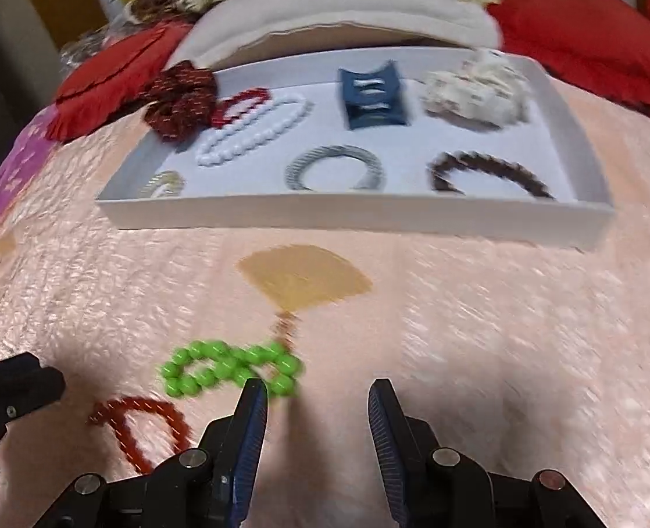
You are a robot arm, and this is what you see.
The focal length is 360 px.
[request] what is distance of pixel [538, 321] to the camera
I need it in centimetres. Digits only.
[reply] 14.5
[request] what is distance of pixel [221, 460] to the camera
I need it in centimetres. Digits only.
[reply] 7.4
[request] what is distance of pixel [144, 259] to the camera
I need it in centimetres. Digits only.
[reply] 22.3
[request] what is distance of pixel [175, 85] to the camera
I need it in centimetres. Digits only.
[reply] 28.9
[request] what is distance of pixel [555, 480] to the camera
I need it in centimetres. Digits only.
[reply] 6.0
